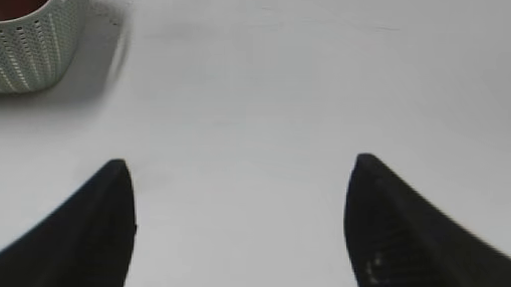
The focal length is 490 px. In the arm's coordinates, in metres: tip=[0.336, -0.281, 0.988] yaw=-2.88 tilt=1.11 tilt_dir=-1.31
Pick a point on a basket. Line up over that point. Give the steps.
Basket: pixel (21, 44)
Spot straight below the gripper: below the image
Gap right in the image ≈ -0.142 m
Gap up in the image ≈ 0.180 m
Image right, in the arm's axes = (cos(yaw), sin(yaw)) = (cos(-2.88), sin(-2.88)) = (-0.966, -0.259)
Image up, in the arm's axes = (-sin(yaw), cos(yaw)) = (0.259, -0.966)
Move = gap right × image right + gap up × image up = -0.142 × (-0.966, -0.259) + 0.180 × (0.259, -0.966) = (0.184, -0.137) m
New position = tip + move = (0.336, -0.281) + (0.184, -0.137) = (0.520, -0.418) m
Length of the move = √(0.184² + (-0.137)²) = 0.229 m
Lined up before moving (within 0.02 m)? 0.229 ≥ 0.02, so no
